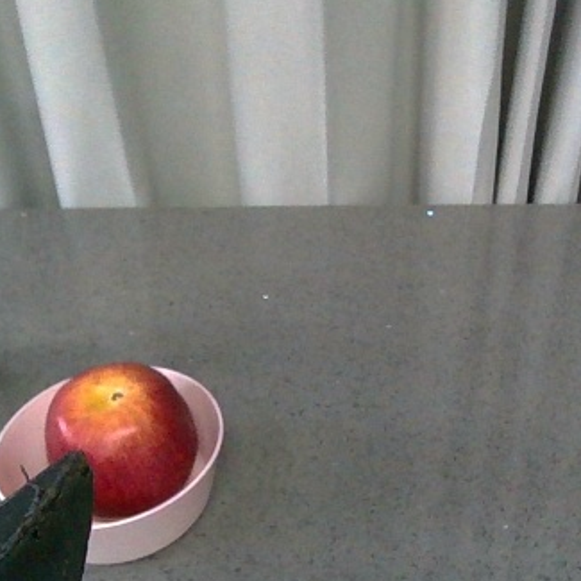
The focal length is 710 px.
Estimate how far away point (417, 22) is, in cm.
62.9
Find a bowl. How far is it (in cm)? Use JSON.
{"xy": [118, 540], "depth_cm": 34.5}
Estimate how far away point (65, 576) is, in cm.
9.0
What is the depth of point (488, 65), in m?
0.617
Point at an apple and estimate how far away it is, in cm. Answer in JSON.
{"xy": [118, 412], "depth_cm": 35.0}
